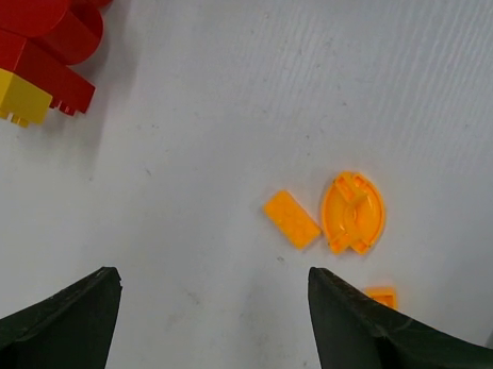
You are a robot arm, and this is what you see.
Q1. what is distance of the orange plate to the camera
Give it in centimeters.
A1. 22.9 cm

Q2. For my lab report, what is the width of the orange plate? Give it in centimeters.
A2. 1.7 cm

Q3. open gripper how much for the orange disc? Give it in centimeters.
A3. 3.3 cm

Q4. How far does the orange plate extend at its longest? Give it in centimeters.
A4. 3.4 cm

Q5. How far away does the orange disc sit from the point where this was shot? Give it in centimeters.
A5. 21.7 cm

